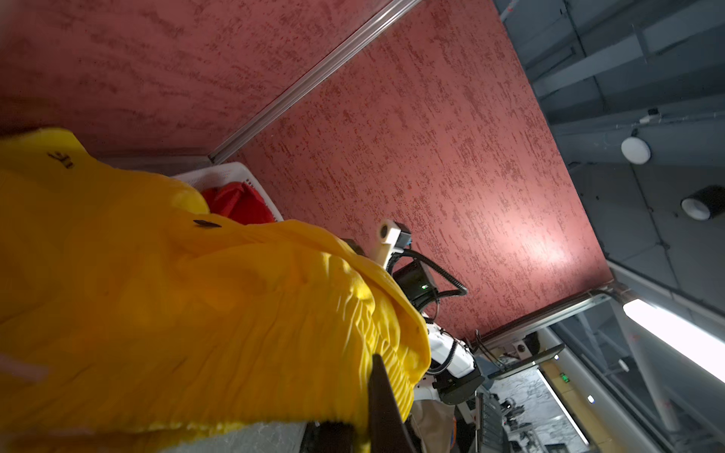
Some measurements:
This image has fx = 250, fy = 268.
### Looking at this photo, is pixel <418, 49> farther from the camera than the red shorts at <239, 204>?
Yes.

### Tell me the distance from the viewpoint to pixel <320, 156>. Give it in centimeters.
84.5cm.

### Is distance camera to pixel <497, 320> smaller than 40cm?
No.

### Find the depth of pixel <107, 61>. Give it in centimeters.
35.6cm.

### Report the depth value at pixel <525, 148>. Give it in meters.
0.768m.

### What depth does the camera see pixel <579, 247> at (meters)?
0.819m.

